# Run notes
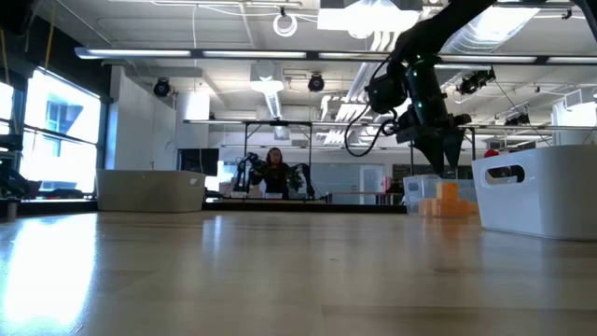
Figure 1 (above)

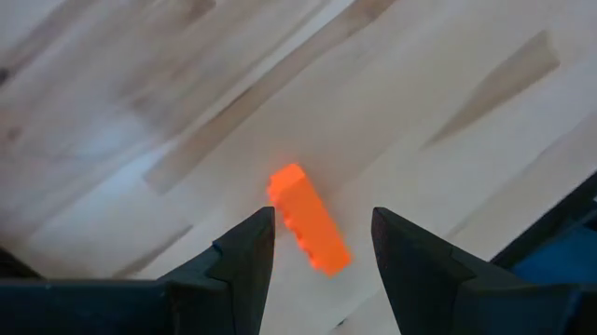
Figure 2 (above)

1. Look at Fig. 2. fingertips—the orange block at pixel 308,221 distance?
about 83 mm
